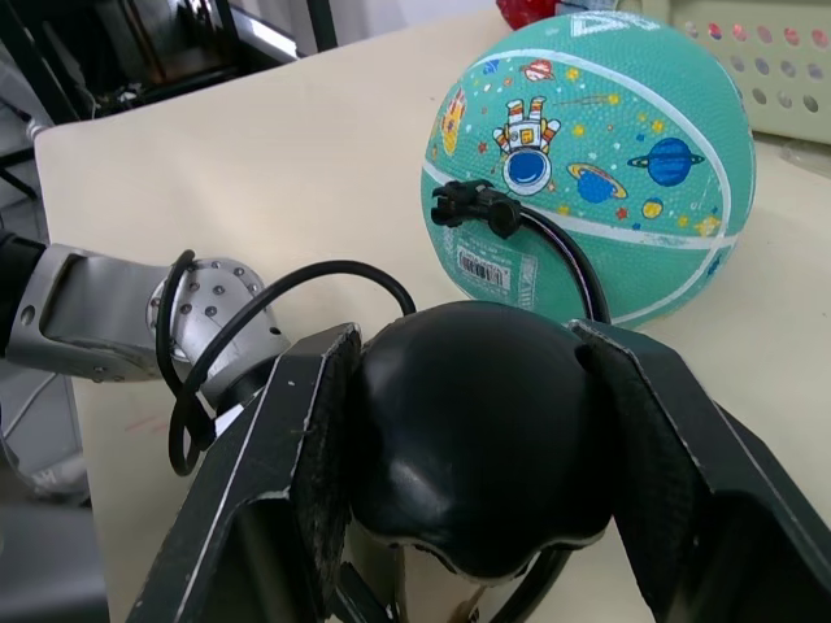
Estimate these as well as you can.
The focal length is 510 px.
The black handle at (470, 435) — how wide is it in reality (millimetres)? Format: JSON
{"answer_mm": 37}

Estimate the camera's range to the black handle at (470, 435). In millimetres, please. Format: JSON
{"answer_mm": 71}

